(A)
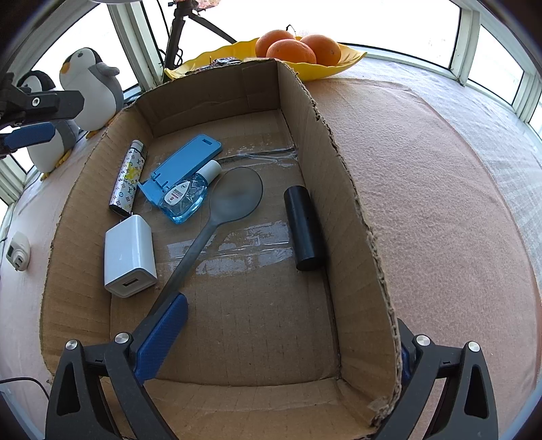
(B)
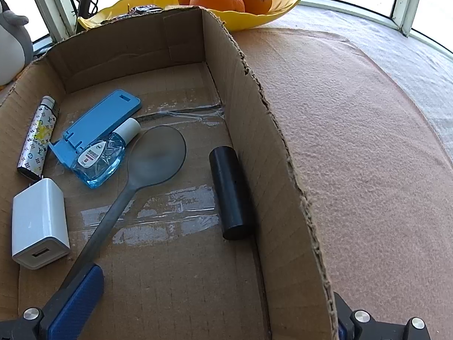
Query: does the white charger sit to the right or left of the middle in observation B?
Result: left
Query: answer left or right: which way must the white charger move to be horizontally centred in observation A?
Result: right
